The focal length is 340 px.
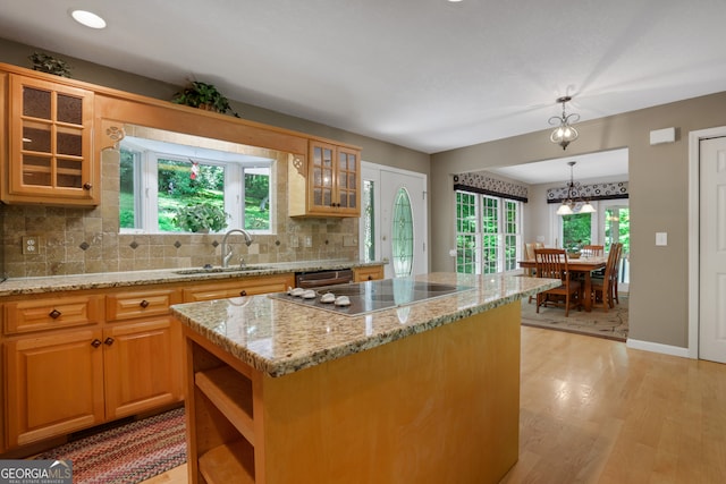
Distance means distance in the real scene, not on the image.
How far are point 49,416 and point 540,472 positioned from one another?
2489 millimetres

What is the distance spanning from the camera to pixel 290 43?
2166 millimetres

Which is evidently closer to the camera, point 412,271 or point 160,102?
point 160,102

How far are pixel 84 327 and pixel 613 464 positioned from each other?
2.83m

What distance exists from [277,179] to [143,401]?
209cm

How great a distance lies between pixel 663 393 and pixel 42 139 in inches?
169

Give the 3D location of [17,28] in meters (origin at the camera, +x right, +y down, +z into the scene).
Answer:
(-1.99, -1.23, 1.98)

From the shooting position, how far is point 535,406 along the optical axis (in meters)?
2.29

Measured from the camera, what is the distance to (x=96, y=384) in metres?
1.90

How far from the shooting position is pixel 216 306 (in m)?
1.25

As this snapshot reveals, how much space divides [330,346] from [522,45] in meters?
2.34

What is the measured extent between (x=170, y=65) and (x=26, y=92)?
2.71 feet

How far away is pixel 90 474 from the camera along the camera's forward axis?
1672 mm

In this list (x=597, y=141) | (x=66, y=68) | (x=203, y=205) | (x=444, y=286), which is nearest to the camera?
(x=444, y=286)

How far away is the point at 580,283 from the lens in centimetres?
497

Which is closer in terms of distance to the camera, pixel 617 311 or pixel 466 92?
pixel 466 92

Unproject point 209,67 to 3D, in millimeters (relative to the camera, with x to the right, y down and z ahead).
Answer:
(-1093, -1242, 2449)

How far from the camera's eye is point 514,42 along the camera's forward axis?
2168 mm

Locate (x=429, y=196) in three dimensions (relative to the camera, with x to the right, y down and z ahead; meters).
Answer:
(0.97, -0.66, 5.05)

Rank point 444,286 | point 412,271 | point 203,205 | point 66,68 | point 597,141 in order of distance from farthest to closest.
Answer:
point 412,271 > point 597,141 > point 203,205 > point 66,68 > point 444,286

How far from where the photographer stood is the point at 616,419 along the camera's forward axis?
6.89ft

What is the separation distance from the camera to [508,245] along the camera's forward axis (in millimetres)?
7555

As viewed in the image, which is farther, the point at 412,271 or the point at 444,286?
the point at 412,271
